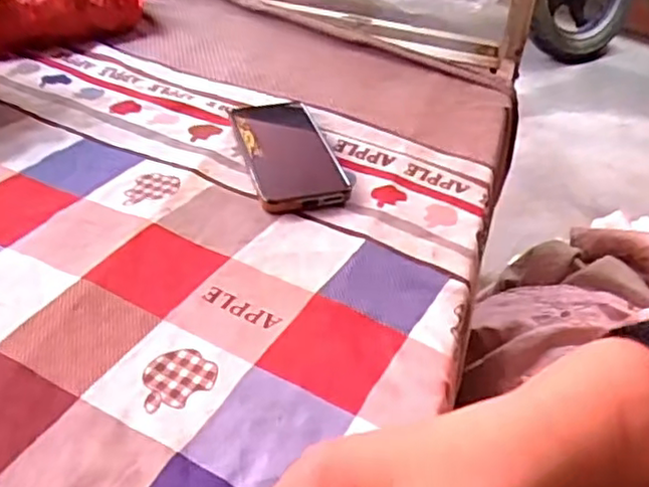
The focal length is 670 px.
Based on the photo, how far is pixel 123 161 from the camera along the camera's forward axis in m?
0.599

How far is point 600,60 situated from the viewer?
1739 millimetres

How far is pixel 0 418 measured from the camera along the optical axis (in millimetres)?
388

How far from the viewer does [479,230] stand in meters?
0.561

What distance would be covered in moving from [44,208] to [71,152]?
82 millimetres

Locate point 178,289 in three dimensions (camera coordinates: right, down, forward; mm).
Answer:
(-104, 32, 478)

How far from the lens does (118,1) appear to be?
0.775 meters

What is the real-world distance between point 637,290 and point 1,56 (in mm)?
771

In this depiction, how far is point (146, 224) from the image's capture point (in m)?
0.526

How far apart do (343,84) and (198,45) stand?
0.184 meters

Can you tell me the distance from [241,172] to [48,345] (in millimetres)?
236

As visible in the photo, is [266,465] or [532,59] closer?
[266,465]

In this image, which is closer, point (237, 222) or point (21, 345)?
point (21, 345)

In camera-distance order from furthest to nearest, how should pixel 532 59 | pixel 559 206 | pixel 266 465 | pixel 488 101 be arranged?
1. pixel 532 59
2. pixel 559 206
3. pixel 488 101
4. pixel 266 465

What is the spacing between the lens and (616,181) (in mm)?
1337

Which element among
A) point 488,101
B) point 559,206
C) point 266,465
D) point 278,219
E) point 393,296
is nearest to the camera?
point 266,465

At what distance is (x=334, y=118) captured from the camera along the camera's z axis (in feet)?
2.218

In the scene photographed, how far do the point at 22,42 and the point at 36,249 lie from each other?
1.158 feet

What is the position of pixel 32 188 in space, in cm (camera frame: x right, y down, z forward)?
(-24.3, -4.6, 56.0)

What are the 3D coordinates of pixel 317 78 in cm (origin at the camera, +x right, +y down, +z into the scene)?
(-0.7, -18.1, 73.9)

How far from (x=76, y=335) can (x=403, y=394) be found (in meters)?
0.213

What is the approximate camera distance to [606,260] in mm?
822

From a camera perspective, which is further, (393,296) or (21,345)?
(393,296)
